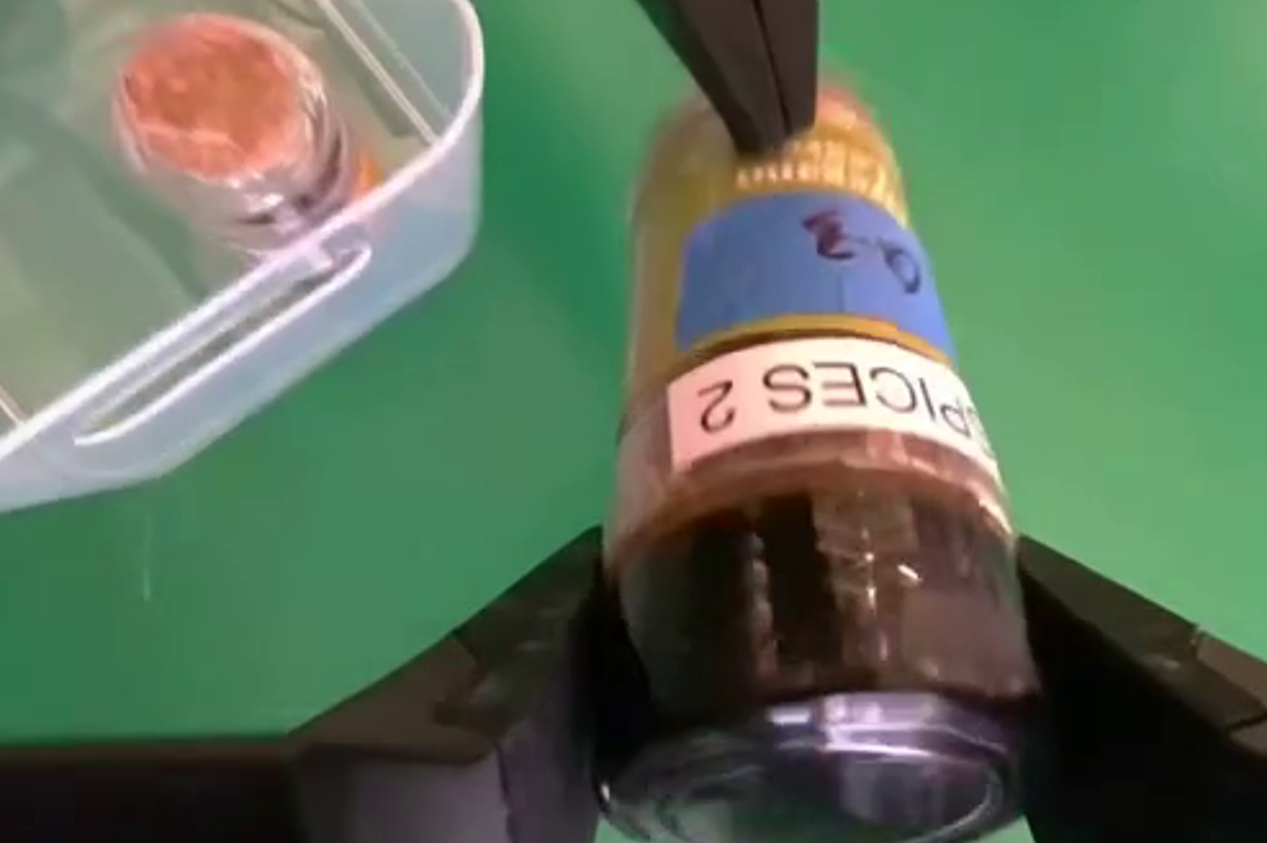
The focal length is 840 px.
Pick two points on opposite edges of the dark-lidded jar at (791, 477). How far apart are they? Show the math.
Real size: about 4.1 cm
Edge pixels: (621, 474), (1002, 482)
Apparent size = sqrt((1002 - 621)^2 + (482 - 474)^2) = 381 px
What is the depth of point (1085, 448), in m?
0.253
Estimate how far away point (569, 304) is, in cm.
23.5
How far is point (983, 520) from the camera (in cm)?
8.3
